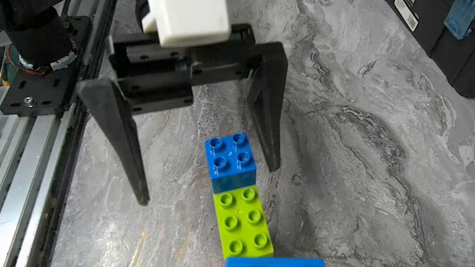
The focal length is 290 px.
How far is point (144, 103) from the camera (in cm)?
22.0
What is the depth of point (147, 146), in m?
0.358
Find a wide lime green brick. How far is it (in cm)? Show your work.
Position in the image: (243, 230)
Opposite edges: (219, 228), (265, 220)
Apparent size = sqrt((265 - 219)**2 + (228 - 220)**2) = 47 px
True size ~ 3.1 cm
Depth = focal length * true size / apparent size = 290 * 3.1 / 47 = 19.1 cm
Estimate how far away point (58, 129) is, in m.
0.362
